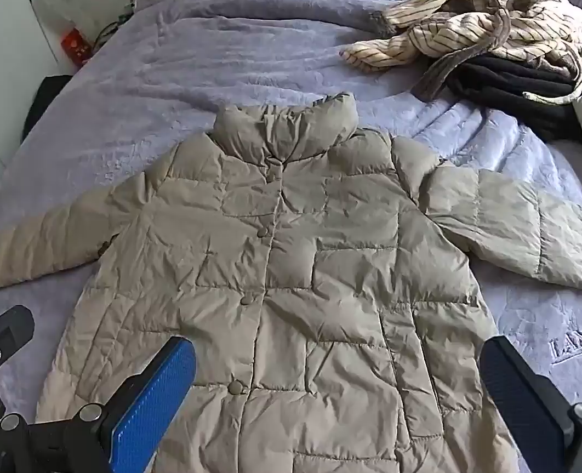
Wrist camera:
**Determine whether the spot at pixel (x=109, y=40) is located at a distance greater than 1700 mm from the camera.
a) No b) Yes**
a

**How far back from the lens is the spot at pixel (x=346, y=245)?
a) 838 mm b) 418 mm**
b

**What's the distance from my viewpoint to the spot at pixel (x=78, y=112)?
a) 776 mm b) 398 mm**
a

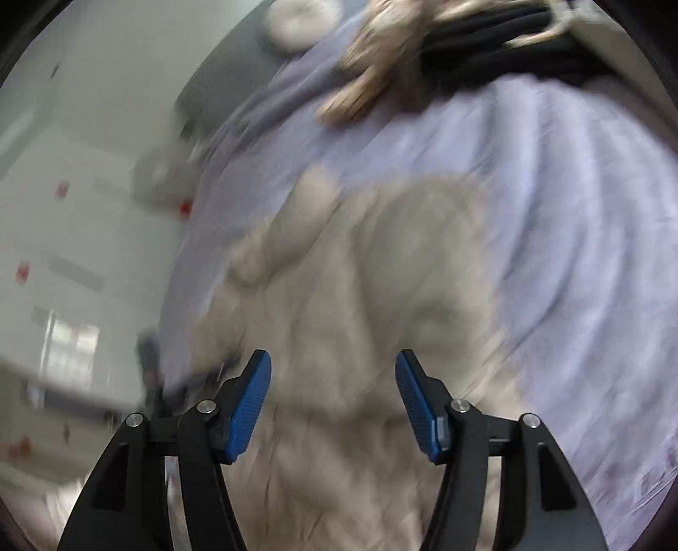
**Determine whether the spot at pixel (x=527, y=142) is located at a distance greater than 100 mm from the camera.
a) Yes b) No**
a

**How far back from the lens is the spot at pixel (x=354, y=165)?
a) 359 mm b) 590 mm**
a

**What's the distance from my viewpoint to the spot at pixel (x=136, y=221)?
a) 2979 mm b) 1520 mm c) 775 mm**
b

